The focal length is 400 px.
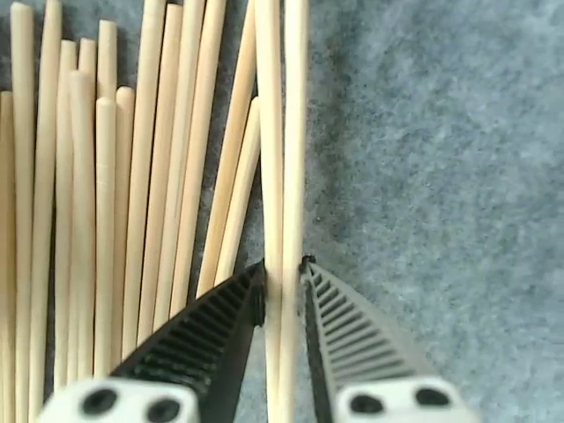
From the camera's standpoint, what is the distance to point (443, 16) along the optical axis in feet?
0.349

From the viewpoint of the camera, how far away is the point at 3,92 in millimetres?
125

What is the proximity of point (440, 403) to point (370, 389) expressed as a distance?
0.042ft

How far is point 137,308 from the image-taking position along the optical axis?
0.150m

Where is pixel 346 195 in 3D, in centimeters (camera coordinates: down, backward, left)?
(-0.5, -12.8, -2.1)

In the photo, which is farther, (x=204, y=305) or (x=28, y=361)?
(x=28, y=361)

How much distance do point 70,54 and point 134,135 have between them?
2.9 centimetres

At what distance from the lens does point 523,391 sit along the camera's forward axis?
149mm

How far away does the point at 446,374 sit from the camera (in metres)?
0.150

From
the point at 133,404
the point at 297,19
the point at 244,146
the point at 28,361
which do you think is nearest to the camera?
the point at 133,404

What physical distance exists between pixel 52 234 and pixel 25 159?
1.15 inches

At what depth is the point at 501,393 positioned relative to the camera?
150mm

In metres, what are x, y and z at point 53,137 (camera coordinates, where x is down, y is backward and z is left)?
(-0.023, -0.128, 0.073)

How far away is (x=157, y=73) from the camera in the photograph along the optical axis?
0.385ft

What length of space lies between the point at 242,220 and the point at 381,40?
0.226 ft

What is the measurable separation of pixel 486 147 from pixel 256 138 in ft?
0.224

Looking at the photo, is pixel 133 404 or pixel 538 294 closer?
pixel 133 404

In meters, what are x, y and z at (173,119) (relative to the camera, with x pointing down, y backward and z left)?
(-0.028, -0.122, 0.033)

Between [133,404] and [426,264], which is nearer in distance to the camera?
[133,404]

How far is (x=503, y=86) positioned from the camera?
11.1cm

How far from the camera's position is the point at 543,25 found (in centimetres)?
10.4

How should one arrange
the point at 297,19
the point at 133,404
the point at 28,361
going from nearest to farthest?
the point at 133,404
the point at 297,19
the point at 28,361

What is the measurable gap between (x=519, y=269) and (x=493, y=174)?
0.035 metres
